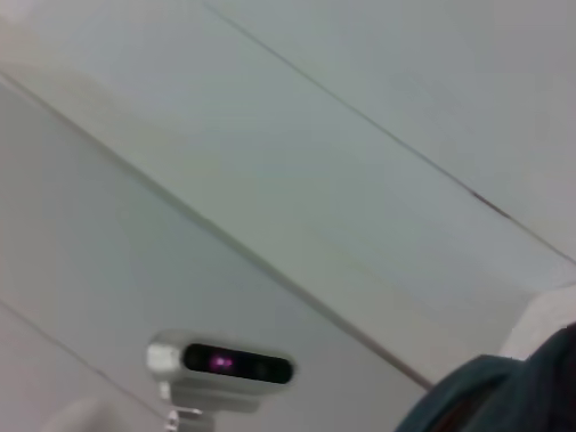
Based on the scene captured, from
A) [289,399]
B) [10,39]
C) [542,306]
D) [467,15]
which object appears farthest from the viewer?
[289,399]

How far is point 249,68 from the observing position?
27.77 inches

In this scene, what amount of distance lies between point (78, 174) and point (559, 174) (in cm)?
105.3

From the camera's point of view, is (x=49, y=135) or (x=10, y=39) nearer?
(x=10, y=39)

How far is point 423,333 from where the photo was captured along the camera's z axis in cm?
112.2

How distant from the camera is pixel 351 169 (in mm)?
761

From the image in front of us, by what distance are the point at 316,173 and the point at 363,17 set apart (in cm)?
31.1

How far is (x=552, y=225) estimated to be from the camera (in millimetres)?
639

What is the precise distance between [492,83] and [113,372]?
1062 mm

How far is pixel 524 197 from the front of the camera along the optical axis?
0.624 m

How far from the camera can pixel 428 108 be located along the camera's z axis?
23.03 inches

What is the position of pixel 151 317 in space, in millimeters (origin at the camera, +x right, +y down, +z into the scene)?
(-272, 202, 1376)

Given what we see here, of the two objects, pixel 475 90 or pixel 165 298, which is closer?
pixel 475 90

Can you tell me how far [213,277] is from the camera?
1380 millimetres

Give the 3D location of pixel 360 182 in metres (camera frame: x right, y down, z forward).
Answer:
(0.082, -0.037, 0.775)

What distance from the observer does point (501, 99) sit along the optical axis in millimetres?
525

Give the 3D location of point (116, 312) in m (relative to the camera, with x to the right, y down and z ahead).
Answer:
(-0.340, 0.192, 1.377)

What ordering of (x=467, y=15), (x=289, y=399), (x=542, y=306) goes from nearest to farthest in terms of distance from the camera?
(x=467, y=15) < (x=542, y=306) < (x=289, y=399)

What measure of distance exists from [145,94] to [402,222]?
15.75 inches

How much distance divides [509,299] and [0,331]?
999 millimetres

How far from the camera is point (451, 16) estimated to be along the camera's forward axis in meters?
0.480

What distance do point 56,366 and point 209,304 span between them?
319mm

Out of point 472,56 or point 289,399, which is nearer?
point 472,56
